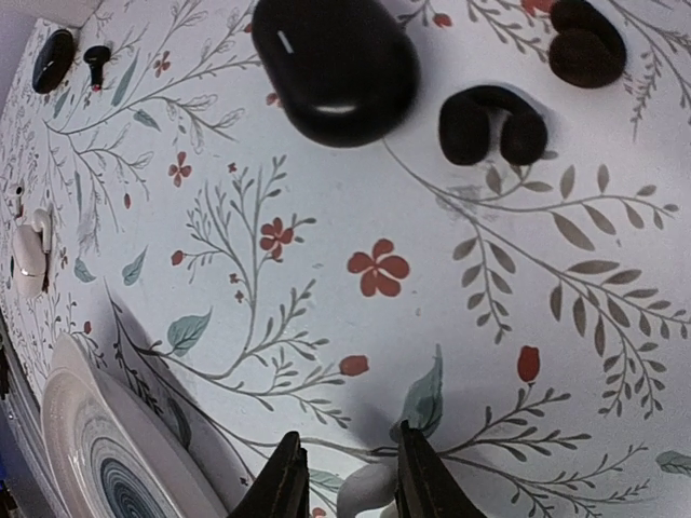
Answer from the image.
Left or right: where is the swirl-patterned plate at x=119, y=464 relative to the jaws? left
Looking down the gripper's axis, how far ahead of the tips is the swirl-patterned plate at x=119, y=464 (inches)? 1.0
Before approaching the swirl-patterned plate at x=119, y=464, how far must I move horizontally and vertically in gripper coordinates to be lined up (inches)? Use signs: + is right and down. (-4.9, 3.0)
